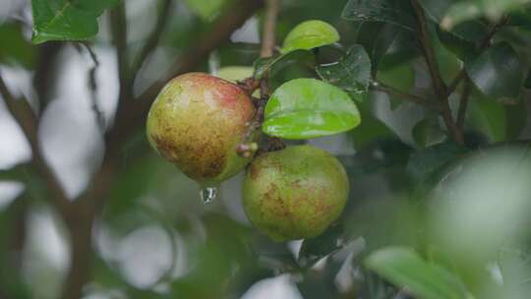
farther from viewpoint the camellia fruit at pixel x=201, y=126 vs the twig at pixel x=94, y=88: the twig
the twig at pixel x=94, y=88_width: 3 mm
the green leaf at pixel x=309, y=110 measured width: 19 mm
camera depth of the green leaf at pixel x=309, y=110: 437 mm
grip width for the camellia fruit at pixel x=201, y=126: 39 mm
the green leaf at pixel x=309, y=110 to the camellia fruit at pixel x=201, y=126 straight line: 43 mm
